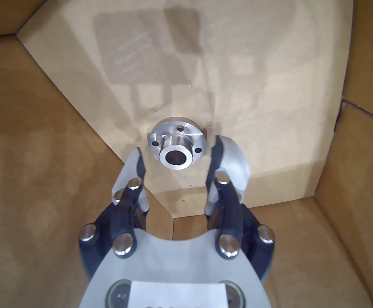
From the lens, the steel flange @ x=174, y=140 is about 12.0 centimeters away.
Point x=264, y=223 is at a depth of 18.7 centimeters.
Relative to the camera, point x=49, y=208 sits at a depth of 9.0 centimeters.
In this image, the depth of point x=288, y=138 is roughly 12.6 centimeters.
The z-distance from the camera to point x=53, y=119 is 10.4 centimeters.
